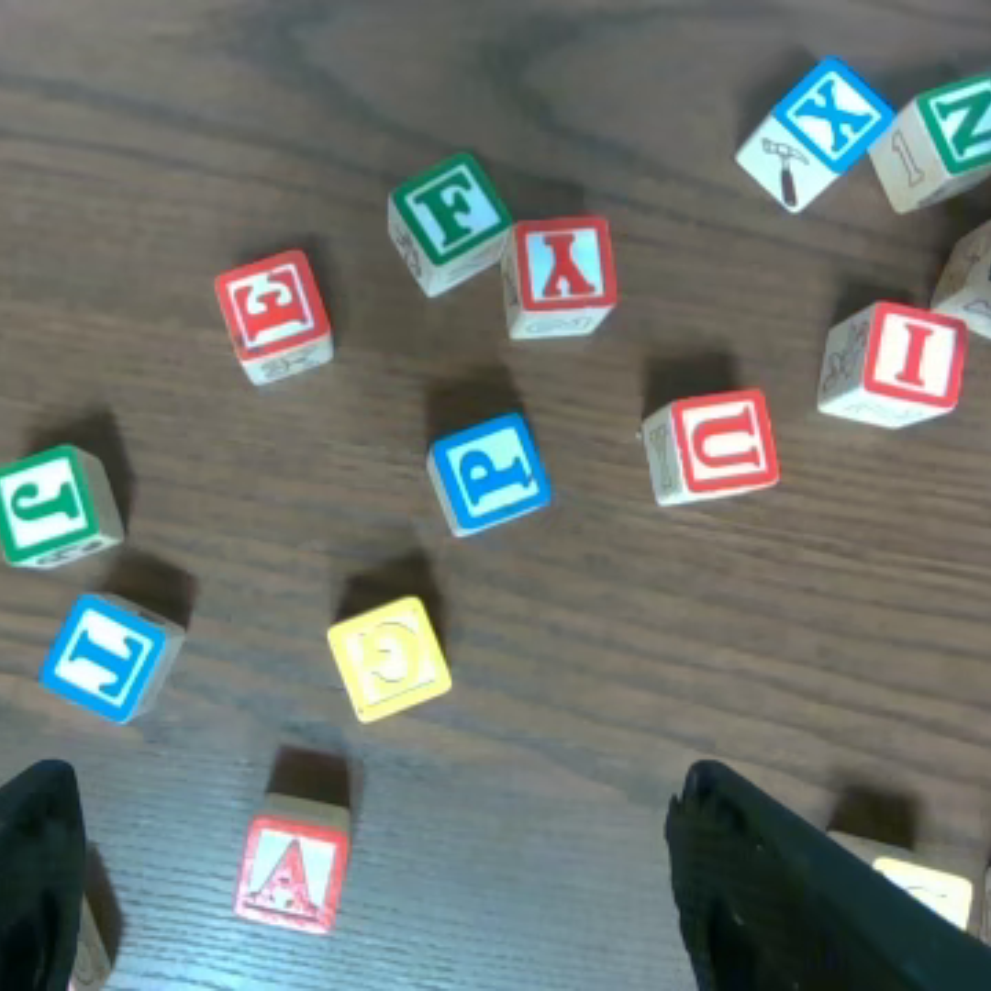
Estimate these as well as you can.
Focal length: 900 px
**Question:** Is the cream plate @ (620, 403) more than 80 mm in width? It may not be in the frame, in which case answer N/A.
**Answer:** N/A

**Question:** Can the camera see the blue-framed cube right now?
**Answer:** yes

